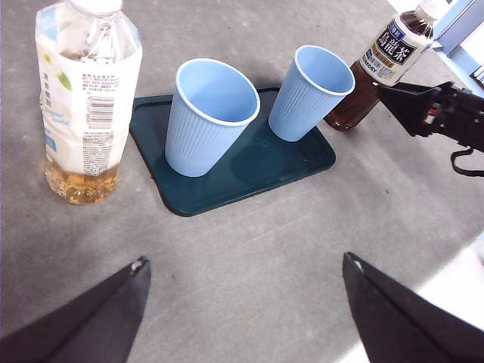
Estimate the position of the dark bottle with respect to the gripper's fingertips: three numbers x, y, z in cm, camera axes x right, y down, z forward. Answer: (19.4, -20.7, 30.0)
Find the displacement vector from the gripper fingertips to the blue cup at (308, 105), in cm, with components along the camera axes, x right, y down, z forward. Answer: (7.3, -12.4, 29.9)
